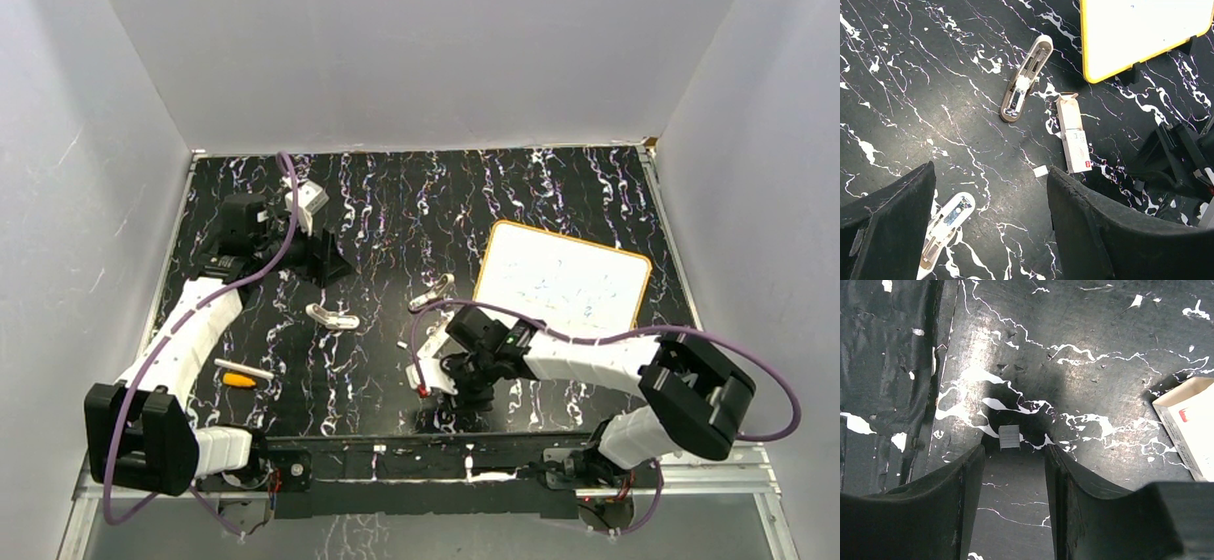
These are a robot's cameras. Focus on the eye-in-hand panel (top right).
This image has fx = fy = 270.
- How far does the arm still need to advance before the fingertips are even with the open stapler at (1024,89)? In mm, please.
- Looks like 191 mm.
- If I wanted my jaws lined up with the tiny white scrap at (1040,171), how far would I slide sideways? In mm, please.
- Approximately 64 mm right.
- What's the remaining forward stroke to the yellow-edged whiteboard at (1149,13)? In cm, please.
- The yellow-edged whiteboard at (1149,13): 30.1 cm.
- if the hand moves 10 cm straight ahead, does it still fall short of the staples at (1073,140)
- Yes.
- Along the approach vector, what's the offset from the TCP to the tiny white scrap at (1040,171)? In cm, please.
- About 11.3 cm along the axis.
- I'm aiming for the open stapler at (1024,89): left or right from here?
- From what I can see, right.
